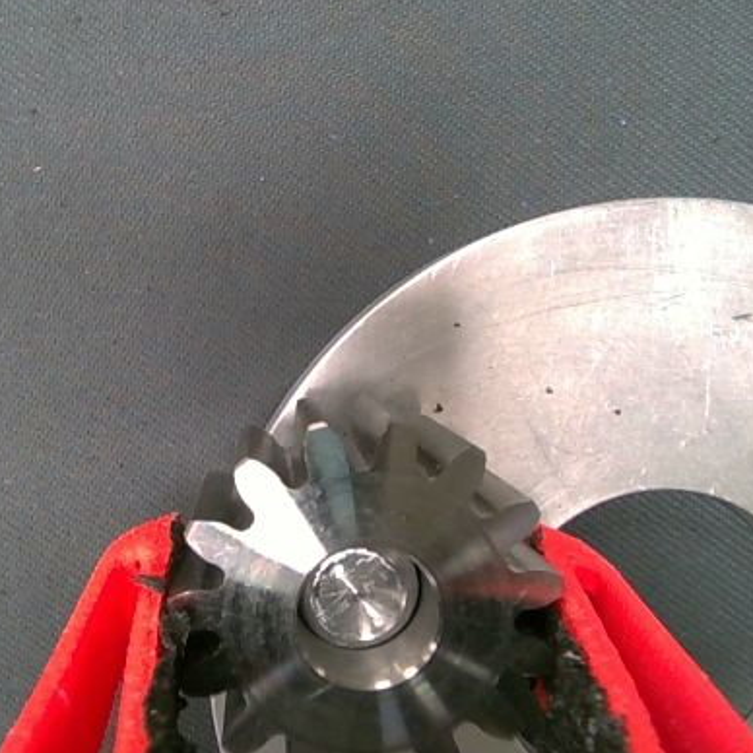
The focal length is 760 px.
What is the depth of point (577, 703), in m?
0.073
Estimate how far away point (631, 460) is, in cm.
11.4
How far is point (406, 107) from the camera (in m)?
0.118
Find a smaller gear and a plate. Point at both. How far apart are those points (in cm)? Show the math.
Smaller gear: pixel (363, 633), depth: about 7.8 cm
Plate: pixel (616, 334), depth: about 10.9 cm
Difference across the image: about 5.1 cm
Depth difference = 10.9 - 7.8 = 3.1 cm
Distance = sqrt(difference across the image^2 + depth difference^2) = sqrt(5.1^2 + 3.1^2) = 6.0 cm
